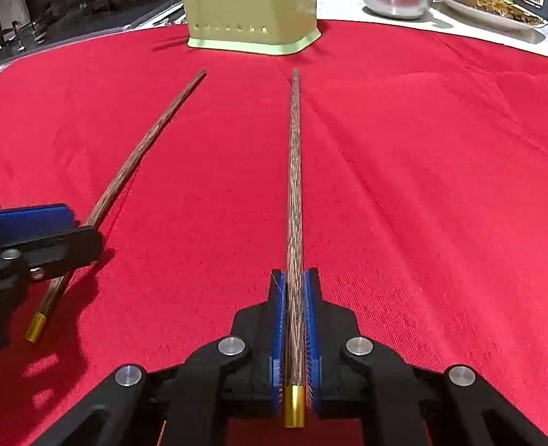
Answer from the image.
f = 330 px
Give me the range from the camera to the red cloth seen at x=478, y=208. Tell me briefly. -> Somewhere near 15.1 centimeters.
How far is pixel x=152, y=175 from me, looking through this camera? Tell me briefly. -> 18.8 centimeters, roughly.
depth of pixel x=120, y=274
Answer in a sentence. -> It's about 14.6 centimeters away.
